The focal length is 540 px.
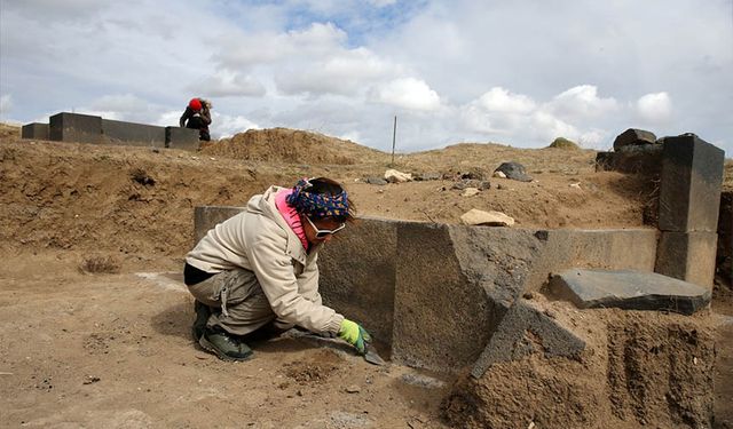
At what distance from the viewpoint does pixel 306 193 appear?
272 centimetres

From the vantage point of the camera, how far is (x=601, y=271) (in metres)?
2.89

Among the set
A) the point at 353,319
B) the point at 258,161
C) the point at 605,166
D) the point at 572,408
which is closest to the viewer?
the point at 572,408

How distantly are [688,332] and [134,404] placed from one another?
249 cm

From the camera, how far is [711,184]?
4.20 m

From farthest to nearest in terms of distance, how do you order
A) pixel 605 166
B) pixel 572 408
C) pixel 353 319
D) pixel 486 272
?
1. pixel 605 166
2. pixel 353 319
3. pixel 486 272
4. pixel 572 408

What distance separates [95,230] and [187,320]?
128 inches

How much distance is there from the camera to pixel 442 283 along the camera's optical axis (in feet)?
9.16

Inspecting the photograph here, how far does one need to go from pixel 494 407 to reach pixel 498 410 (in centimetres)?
2

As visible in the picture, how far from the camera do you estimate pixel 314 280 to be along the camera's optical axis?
124 inches

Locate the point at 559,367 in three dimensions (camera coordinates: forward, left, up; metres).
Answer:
(2.19, -0.79, -0.63)

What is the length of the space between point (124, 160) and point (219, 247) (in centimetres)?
432

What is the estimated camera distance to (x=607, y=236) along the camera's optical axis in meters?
3.26

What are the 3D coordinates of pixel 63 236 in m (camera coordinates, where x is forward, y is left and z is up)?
(6.11, 3.45, -0.25)

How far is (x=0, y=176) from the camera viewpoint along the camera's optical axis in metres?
5.82

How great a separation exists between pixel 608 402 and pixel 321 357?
4.88ft

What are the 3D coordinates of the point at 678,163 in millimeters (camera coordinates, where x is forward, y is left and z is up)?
(4000, -2326, 384)

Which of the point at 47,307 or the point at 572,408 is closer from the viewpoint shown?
the point at 572,408

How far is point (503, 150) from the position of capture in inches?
478

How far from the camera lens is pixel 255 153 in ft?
36.2

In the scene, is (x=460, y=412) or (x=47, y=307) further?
(x=47, y=307)

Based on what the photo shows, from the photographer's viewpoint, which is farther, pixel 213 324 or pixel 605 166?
pixel 605 166

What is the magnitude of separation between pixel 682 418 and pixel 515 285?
2.92 ft
